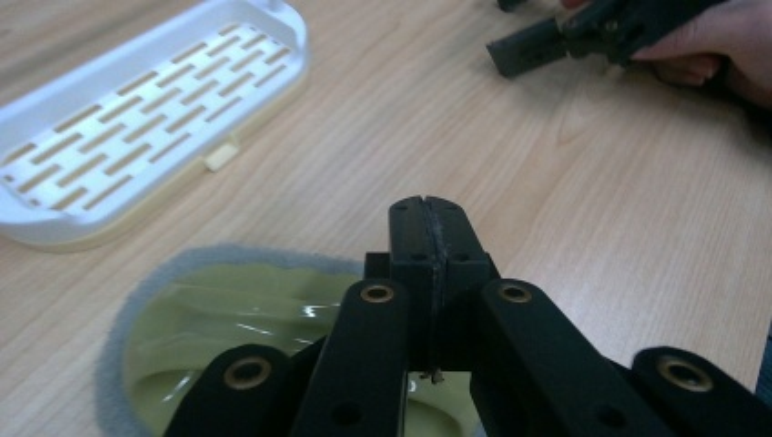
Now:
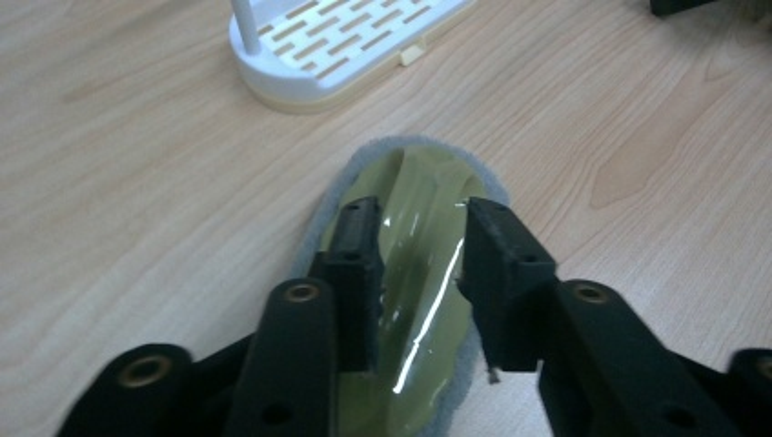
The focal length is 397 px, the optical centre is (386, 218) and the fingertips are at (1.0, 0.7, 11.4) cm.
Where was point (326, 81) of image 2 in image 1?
[96, 211]
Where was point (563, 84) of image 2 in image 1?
[404, 168]
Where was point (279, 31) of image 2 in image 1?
[42, 151]
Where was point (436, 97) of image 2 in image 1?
[251, 205]
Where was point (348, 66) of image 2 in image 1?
[129, 187]
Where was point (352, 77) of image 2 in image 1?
[134, 200]
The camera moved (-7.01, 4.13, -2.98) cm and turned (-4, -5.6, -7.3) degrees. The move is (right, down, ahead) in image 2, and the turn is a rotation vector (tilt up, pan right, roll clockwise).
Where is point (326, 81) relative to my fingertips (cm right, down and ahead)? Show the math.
In image 1: (96, 211)
Lens distortion: small
Without the rotation = (96, 211) rotated by (4, 5.6, 7.3) degrees = (155, 152)
Parallax in x = 155 - 326 = -171 px
Pixels from centre = 155 - 386 = -231 px
Depth = (focal length · move right - pixels from centre · move ahead) / parallax = (397 · (-7.01) - (-231) · (-2.98)) / (-171) = (-2782.97 - 688.38) / (-171) = -3471.35 / (-171) = 20.3 cm
Right of the camera = (x - centre x) · depth / focal length = (326 - 386) · 20.3 / 397 = -3.1 cm
Down from the camera = (y - centre y) · depth / focal length = (81 - 218) · 20.3 / 397 = -7.0 cm
From the fingertips = (right, down, depth) - fingertips = (-3.1, -7.0, 20.3) - (1.0, 0.7, 11.4) = (-4.1, -7.7, 8.9) cm
If I closed now, would that point be between the fingertips? no
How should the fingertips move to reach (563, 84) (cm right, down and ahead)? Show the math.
In image 1: (404, 168)
Lens distortion: small
Without the rotation = (404, 168) rotated by (4, 5.6, 7.3) degrees = (452, 144)
Parallax in x = 452 - 563 = -111 px
Pixels from centre = 452 - 386 = 66 px
Depth = (focal length · move right - pixels from centre · move ahead) / parallax = (397 · (-7.01) - 66 · (-2.98)) / (-111) = (-2782.97 - (-196.68)) / (-111) = -2586.29 / (-111) = 23.3 cm
Right of the camera ≈ 10.5 cm
Down from the camera ≈ -7.9 cm
From the fingertips = (right, down, depth) - fingertips = (10.5, -7.9, 23.3) - (1.0, 0.7, 11.4) = (9.5, -8.6, 11.9) cm
If I closed now, would that point be between the fingertips? no
